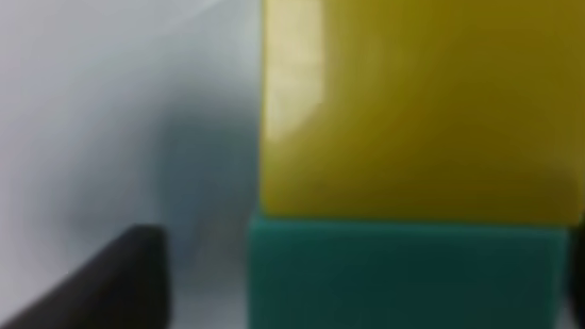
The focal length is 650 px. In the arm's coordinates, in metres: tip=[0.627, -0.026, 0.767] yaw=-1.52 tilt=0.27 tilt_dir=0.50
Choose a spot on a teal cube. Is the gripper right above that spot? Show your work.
Teal cube: pixel (404, 278)
Spot straight below the gripper: (356, 248)
Gap right in the picture ≈ 0.008 m
Gap up in the picture ≈ 0.006 m, ignoring height (the point only appears below the landing spot because of the viewpoint)
Picture right, in the arm's axes = (cos(yaw), sin(yaw)) = (cos(-1.52), sin(-1.52)) = (0.051, -0.999)
Picture up, in the arm's axes = (-sin(yaw), cos(yaw)) = (0.999, 0.051)
Move = gap right × picture right + gap up × picture up = 0.008 × (0.051, -0.999) + 0.006 × (0.999, 0.051) = (0.006, -0.008) m
Goal = tip + move = (0.627, -0.026) + (0.006, -0.008) = (0.633, -0.034) m
Distance to move = √(0.006² + (-0.008)²) = 0.010 m
Lined up (within 0.02 m)? 0.010 < 0.02, so yes
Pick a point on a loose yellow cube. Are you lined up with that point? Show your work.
Loose yellow cube: pixel (436, 54)
Spot straight below the gripper: (356, 248)
Gap right in the picture ≈ 0.012 m
Gap up in the picture ≈ 0.039 m
Picture right, in the arm's axes = (cos(yaw), sin(yaw)) = (cos(-1.52), sin(-1.52)) = (0.051, -0.999)
Picture up, in the arm's axes = (-sin(yaw), cos(yaw)) = (0.999, 0.051)
Move = gap right × picture right + gap up × picture up = 0.012 × (0.051, -0.999) + 0.039 × (0.999, 0.051) = (0.040, -0.010) m
Goal = tip + move = (0.627, -0.026) + (0.040, -0.010) = (0.667, -0.036) m
Distance to move = √(0.040² + (-0.010)²) = 0.041 m
Lined up (within 0.02 m)? 0.041 ≥ 0.02, so no
